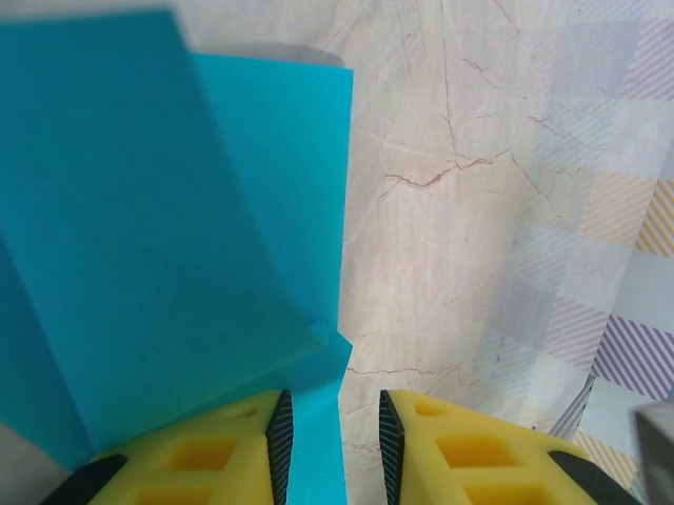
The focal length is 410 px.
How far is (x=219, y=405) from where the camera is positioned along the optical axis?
0.257ft

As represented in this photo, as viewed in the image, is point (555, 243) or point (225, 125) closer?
point (225, 125)

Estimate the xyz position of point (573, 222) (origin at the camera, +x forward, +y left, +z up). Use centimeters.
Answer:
(23.4, -13.8, 1.8)

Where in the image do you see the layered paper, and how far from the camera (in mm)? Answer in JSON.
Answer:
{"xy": [158, 210], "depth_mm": 59}

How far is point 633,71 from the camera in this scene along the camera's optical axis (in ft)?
0.763

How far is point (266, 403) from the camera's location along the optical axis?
80 millimetres

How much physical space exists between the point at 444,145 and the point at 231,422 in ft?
0.283

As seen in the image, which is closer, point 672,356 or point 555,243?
point 555,243

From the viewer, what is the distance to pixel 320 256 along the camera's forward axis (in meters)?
0.086

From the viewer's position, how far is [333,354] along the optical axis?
9.9 centimetres

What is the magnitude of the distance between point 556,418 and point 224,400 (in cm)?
44.1

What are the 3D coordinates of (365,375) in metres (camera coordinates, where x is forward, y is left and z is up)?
(0.118, -0.010, -0.035)

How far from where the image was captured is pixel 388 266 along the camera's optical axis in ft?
0.358

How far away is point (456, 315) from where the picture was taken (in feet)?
0.498

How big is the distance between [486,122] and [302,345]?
8.7 cm

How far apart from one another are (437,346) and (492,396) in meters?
0.095

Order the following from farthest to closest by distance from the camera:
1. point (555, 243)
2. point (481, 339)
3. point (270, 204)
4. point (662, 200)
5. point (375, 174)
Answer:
point (662, 200), point (555, 243), point (481, 339), point (375, 174), point (270, 204)

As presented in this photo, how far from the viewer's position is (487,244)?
0.502 ft
